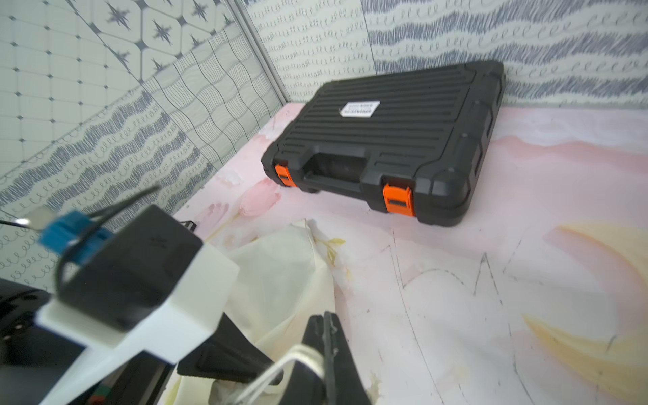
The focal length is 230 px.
What's the z-distance of the spot at 320,68 from the camera?
1: 19.6 cm 2: 63.5 cm 3: 35.3 cm 4: 114.2 cm
2
How far away from the viewer does the spot at 234,342 sit?
1: 25.5 cm 2: 9.5 cm 3: 15.6 cm 4: 5.8 cm
3
The spot at 311,16 is it farther from camera than the spot at 399,277?
1: Yes 2: No
1
Distance of the spot at 470,322 from the lens?
1: 10.8 cm 2: 23.2 cm
2
Compute the depth of the spot at 480,330 in camera coordinates.
1: 11.9 cm 2: 22.5 cm
2
So how far is the spot at 480,330 from the spot at 470,322 (centimetres)?
0.9 cm
At what distance from the camera does the spot at 388,357 appear?
1: 37.0 cm 2: 15.7 cm 3: 24.1 cm 4: 10.3 cm
3
